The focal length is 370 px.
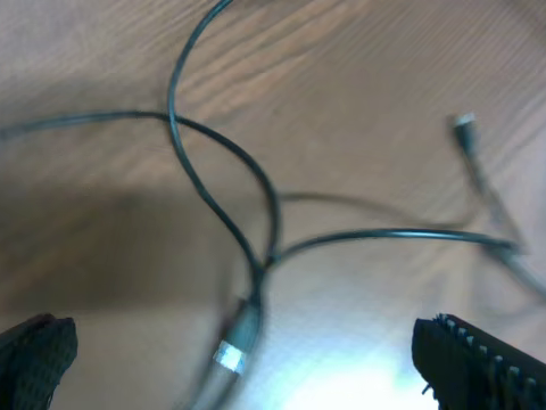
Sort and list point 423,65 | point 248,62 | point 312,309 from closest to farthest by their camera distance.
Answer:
point 312,309 → point 248,62 → point 423,65

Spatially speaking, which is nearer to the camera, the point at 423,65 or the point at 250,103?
the point at 250,103

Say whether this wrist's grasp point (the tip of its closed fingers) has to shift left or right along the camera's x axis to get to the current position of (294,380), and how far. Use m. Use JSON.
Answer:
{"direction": "right", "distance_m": 0.020}

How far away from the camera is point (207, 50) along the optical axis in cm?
28.2

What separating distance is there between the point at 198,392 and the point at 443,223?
0.665ft

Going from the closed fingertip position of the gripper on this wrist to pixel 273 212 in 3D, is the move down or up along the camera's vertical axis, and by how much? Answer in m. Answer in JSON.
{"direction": "up", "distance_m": 0.029}

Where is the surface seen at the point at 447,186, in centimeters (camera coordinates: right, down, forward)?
(13.0, -1.4, 28.4)

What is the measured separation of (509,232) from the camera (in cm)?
28.3

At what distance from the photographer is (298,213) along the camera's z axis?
259 mm

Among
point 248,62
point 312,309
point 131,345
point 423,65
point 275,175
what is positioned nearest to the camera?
point 131,345

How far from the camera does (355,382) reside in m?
0.23

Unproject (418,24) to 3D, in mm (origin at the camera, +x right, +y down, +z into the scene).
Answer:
(123, -154, 322)

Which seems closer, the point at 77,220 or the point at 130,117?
the point at 77,220

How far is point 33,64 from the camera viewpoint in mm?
256

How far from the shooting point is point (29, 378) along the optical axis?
76 mm

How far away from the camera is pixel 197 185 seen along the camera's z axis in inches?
9.84

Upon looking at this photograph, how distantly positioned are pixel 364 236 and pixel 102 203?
17.9 centimetres

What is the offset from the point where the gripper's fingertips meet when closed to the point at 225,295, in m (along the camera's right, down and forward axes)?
(-0.023, 0.024, 0.141)

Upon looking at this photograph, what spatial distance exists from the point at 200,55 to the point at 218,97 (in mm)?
39

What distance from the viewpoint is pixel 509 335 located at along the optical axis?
261 mm

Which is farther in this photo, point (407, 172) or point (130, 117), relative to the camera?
point (407, 172)

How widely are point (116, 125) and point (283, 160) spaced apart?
12.1 centimetres

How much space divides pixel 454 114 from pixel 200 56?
0.20 m

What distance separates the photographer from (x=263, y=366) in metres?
0.23

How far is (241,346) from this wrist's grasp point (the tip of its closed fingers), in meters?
0.14

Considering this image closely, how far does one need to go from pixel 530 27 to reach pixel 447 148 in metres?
0.15

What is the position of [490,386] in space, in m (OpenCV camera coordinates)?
(0.041, 0.035, 0.073)
